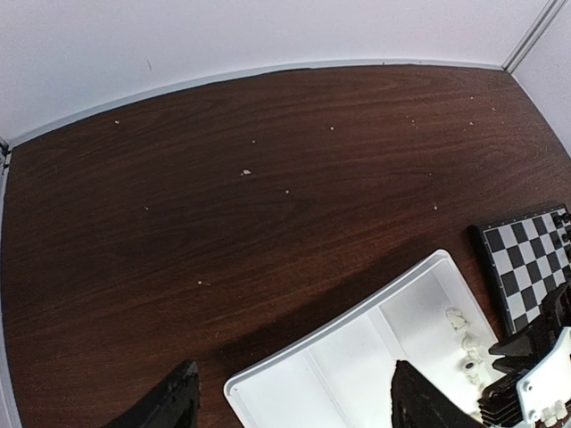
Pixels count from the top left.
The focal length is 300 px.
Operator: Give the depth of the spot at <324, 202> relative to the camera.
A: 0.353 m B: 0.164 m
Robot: A
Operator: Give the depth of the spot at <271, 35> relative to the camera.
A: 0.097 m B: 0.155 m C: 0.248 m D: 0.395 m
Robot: D
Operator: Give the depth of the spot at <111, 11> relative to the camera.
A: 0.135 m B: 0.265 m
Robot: B
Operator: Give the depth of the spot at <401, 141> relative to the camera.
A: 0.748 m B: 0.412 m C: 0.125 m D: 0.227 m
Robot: B
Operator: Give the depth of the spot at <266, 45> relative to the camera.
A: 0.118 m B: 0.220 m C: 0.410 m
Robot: C
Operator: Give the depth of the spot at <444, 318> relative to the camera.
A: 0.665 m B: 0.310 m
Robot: B
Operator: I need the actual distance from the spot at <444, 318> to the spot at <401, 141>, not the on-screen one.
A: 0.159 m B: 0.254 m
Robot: B
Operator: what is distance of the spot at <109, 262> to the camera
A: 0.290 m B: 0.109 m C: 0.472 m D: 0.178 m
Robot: A
